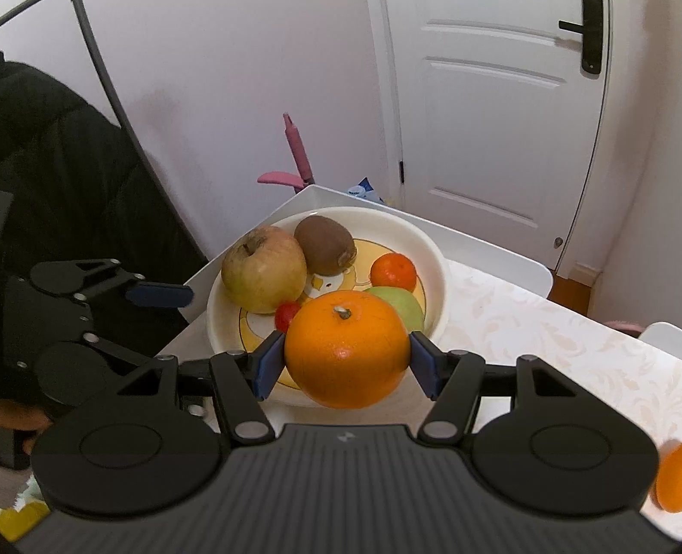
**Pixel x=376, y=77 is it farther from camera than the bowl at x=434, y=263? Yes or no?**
yes

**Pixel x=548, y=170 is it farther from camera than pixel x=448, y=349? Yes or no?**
yes

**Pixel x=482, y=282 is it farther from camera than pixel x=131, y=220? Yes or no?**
no

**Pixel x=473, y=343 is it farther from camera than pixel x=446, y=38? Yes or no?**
no

